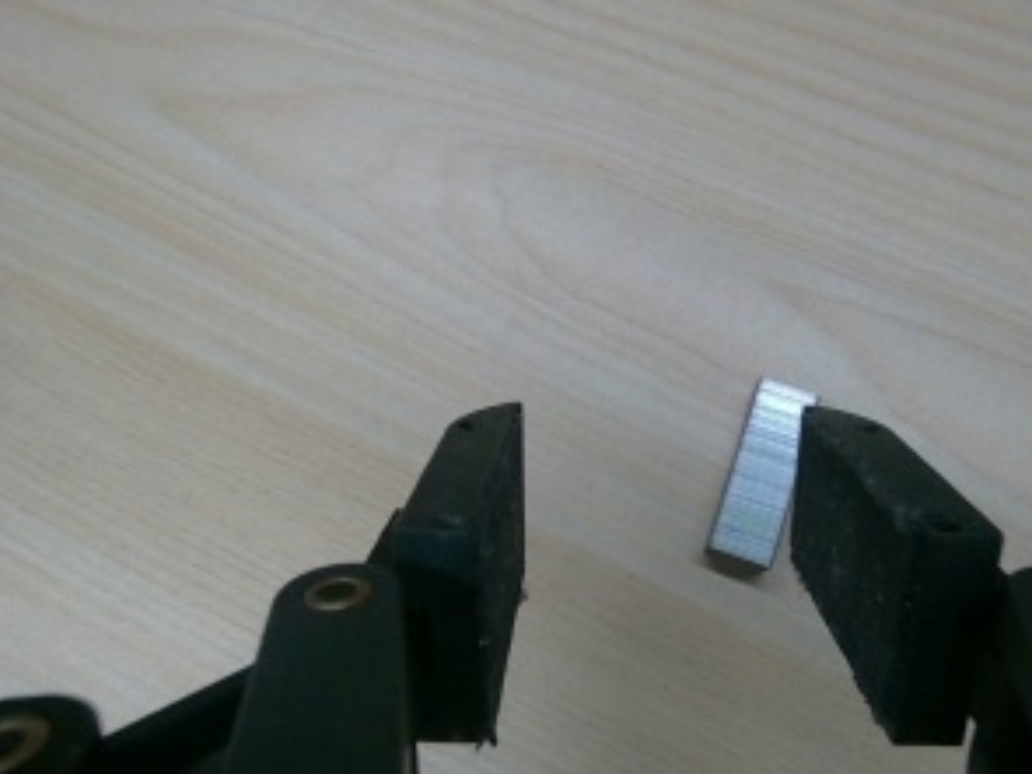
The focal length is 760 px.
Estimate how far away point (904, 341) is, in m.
0.162
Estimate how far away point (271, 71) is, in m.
0.187
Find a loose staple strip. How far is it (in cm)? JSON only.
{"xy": [757, 474], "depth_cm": 14.8}
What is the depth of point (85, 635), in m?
0.153
